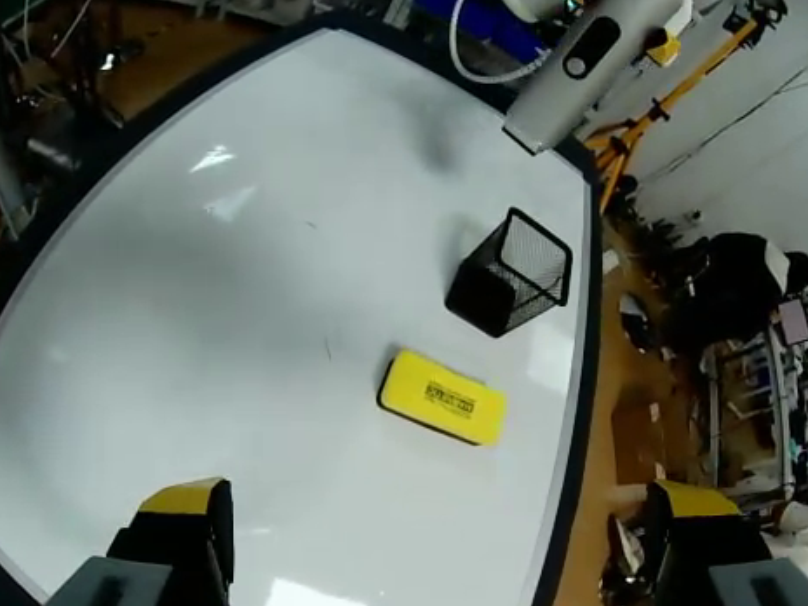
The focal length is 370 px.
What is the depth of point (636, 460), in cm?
136.1
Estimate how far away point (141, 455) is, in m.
0.196
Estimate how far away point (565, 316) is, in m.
0.447
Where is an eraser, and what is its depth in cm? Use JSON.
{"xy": [443, 396], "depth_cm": 30.3}
